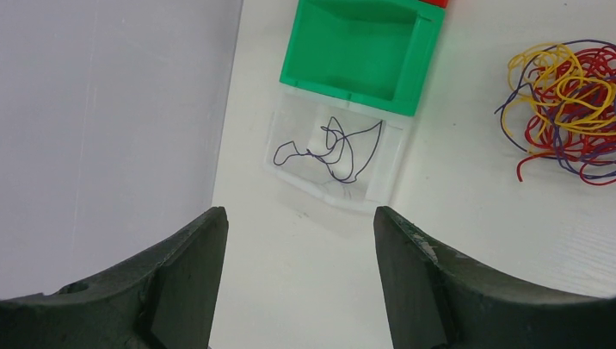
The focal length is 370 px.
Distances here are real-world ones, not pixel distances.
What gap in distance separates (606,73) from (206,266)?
367 millimetres

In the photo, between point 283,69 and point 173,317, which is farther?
point 283,69

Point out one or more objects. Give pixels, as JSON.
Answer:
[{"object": "green bin", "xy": [347, 90]}, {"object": "clear bin", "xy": [381, 181]}]

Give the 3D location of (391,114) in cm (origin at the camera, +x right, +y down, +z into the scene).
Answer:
(9.3, -6.8, 41.6)

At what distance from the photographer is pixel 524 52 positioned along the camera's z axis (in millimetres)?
364

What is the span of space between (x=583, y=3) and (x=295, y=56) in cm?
31.0

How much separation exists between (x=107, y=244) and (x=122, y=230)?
33 mm

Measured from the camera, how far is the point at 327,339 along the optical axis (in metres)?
0.536

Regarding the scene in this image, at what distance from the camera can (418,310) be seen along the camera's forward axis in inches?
3.64

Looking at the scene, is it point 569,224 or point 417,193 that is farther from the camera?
point 417,193

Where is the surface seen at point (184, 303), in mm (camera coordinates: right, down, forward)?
(-32, 33, 95)

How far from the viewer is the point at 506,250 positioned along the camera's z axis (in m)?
0.379

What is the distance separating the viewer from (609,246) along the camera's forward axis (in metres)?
0.324

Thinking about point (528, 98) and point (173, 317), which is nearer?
point (173, 317)

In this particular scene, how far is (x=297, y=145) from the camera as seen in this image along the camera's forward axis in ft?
1.812

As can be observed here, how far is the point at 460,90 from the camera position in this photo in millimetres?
411

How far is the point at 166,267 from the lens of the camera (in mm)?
85

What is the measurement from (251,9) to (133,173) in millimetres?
361
